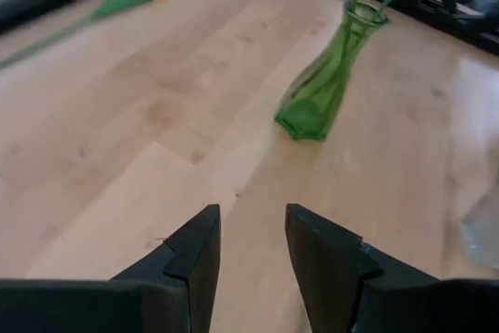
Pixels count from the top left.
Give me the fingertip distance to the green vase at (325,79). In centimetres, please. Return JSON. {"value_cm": 21.0}
